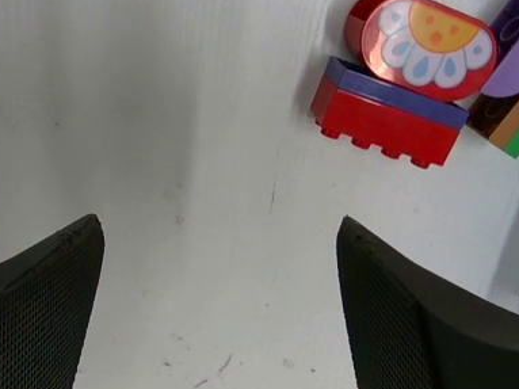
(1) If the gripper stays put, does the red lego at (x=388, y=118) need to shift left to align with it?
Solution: yes
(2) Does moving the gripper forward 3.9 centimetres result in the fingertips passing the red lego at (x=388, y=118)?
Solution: no
